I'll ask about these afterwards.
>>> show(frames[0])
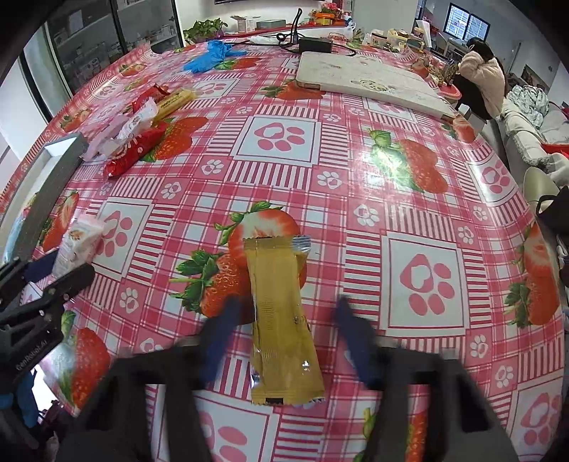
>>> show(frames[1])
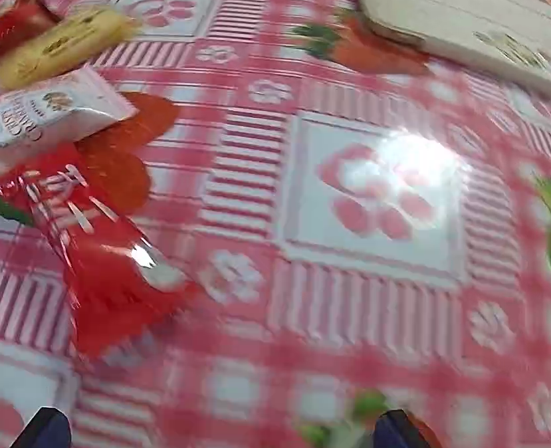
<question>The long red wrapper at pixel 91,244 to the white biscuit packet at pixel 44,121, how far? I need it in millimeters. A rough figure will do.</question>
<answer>About 66 mm.</answer>
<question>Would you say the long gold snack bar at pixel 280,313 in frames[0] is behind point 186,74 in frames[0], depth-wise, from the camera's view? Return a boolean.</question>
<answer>false</answer>
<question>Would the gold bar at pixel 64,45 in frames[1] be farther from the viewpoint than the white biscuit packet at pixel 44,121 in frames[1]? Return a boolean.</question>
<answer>true</answer>
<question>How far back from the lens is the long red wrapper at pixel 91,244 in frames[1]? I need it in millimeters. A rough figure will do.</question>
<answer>The camera is 112 mm from the long red wrapper at pixel 91,244 in frames[1].</answer>
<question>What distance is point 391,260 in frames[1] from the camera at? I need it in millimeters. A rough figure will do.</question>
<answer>Looks like 142 mm.</answer>
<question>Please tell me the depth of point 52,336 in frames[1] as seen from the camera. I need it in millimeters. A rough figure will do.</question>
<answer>115 mm from the camera.</answer>
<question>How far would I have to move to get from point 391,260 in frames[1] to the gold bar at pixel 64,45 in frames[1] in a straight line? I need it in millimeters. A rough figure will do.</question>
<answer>The distance is about 187 mm.</answer>
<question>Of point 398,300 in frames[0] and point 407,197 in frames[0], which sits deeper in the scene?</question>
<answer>That's point 407,197 in frames[0].</answer>
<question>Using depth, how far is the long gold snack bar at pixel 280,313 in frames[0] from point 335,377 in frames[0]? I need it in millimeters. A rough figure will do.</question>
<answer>~50 mm</answer>
